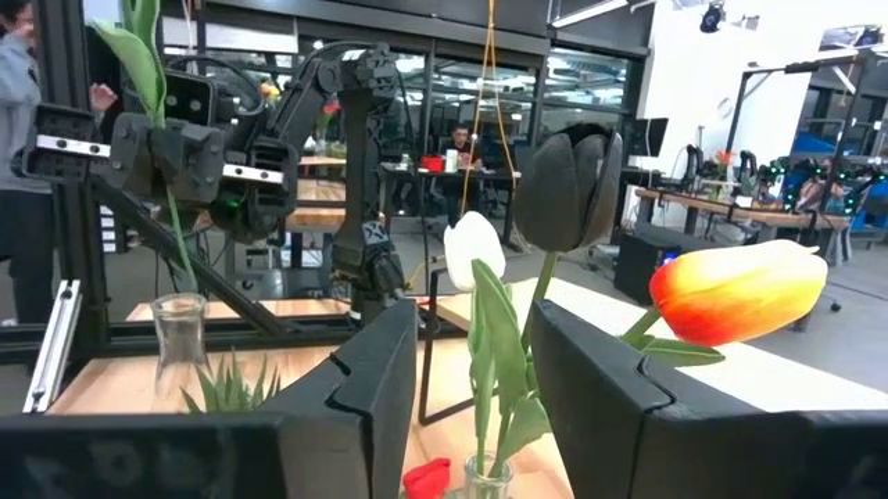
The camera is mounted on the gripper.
### After going 10 inches forward, am I still short of the white tulip?
No

### Does the extended centerline of the gripper come within 0.8 inches of the white tulip?
No

